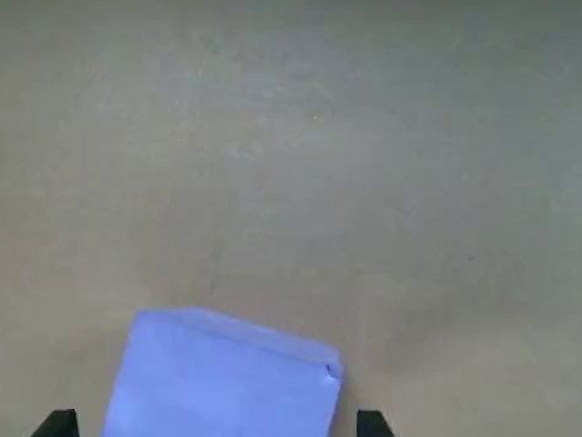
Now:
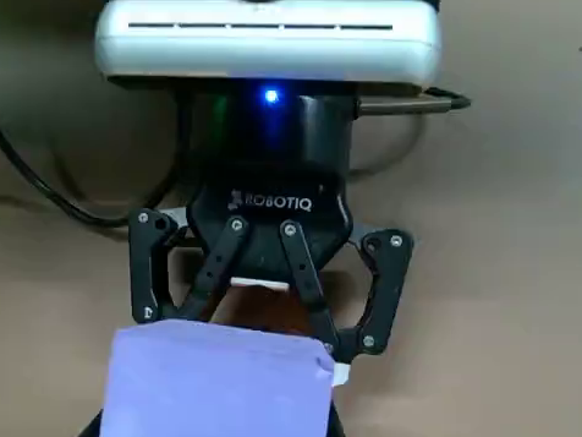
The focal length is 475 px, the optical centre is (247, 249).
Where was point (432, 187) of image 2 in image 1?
out of view
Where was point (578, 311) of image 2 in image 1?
out of view
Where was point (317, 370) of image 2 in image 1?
moved
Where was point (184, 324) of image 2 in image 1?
moved
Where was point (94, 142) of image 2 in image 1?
out of view
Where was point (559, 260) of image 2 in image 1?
out of view
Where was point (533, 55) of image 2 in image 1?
out of view
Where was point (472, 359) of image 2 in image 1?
out of view
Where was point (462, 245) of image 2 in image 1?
out of view
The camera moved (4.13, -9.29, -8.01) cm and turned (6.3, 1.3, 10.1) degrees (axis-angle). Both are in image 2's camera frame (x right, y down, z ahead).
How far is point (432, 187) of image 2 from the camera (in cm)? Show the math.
Same point in image 1: out of view, so can't triangulate
Depth by eye: about 27.8 cm
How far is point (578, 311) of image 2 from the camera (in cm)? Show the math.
Same point in image 1: out of view, so can't triangulate
Depth by eye: about 25.5 cm
